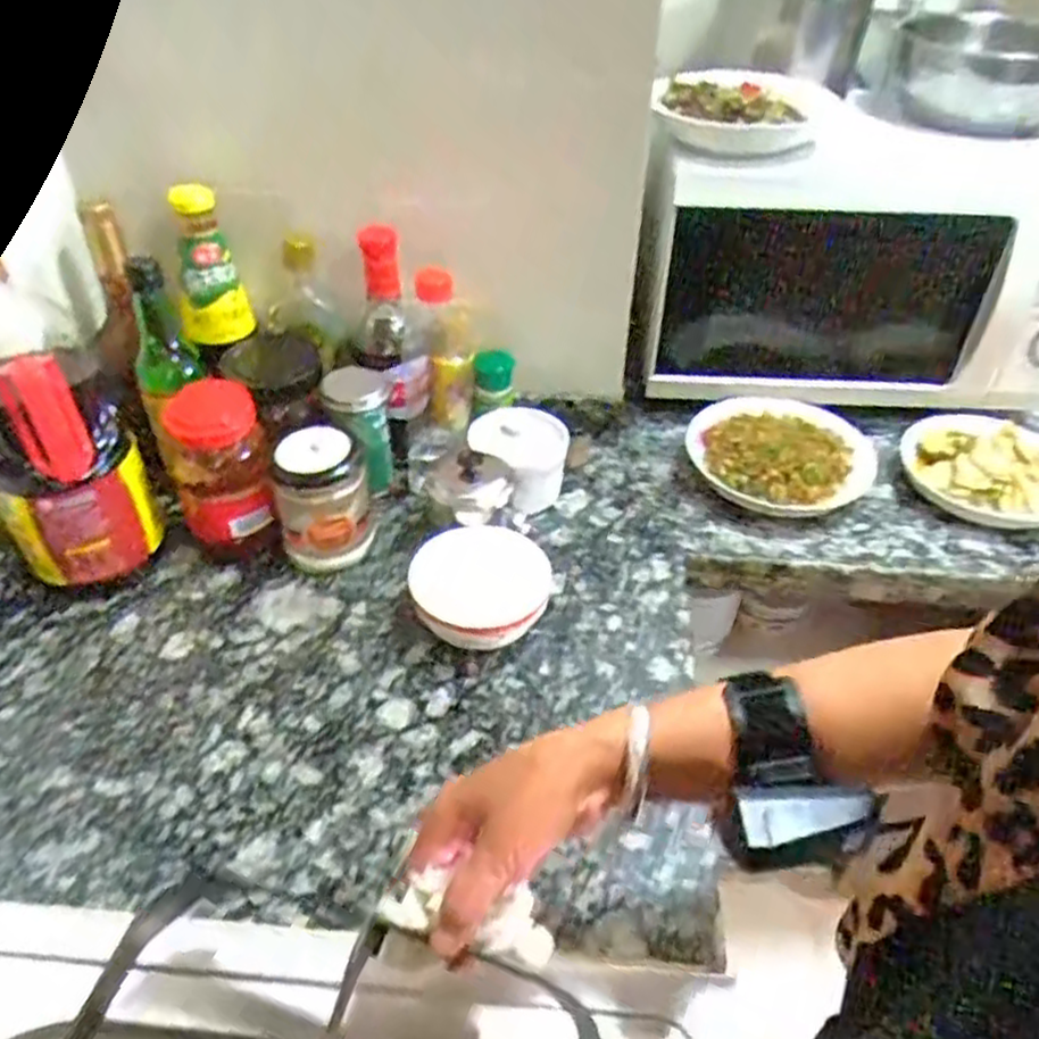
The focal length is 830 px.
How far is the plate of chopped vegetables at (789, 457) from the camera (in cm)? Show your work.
Opposite edges: (685, 452), (877, 452)
Actual span ≈ 20.8 cm
Span in the image = 877 − 685 = 192 px
Distance = focal length × actual span ÷ span in the image = 830 × 20.8 ÷ 192 = 89.9 cm
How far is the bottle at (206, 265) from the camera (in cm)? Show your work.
Opposite edges: (174, 184), (227, 346)
Actual span ≈ 16.1 cm
Span in the image = √((227 − 174)² + (346 − 184)²) = 170 px
Distance = focal length × actual span ÷ span in the image = 830 × 16.1 ÷ 170 = 78.6 cm
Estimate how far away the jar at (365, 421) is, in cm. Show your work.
Opposite edges: (325, 376), (388, 490)
Actual span ≈ 13.2 cm
Span in the image = √((388 − 325)² + (490 − 376)²) = 130 px
Distance = focal length × actual span ÷ span in the image = 830 × 13.2 ÷ 130 = 84.3 cm
